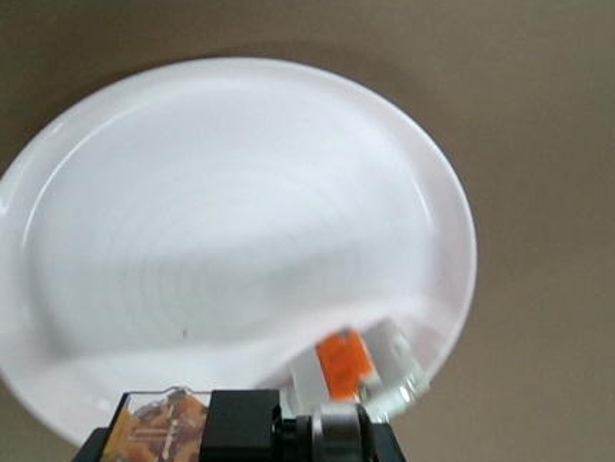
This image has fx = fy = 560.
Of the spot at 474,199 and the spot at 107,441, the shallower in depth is the spot at 107,441.
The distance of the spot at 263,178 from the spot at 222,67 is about 4.4 cm.
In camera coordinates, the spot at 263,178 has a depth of 20.2 cm.
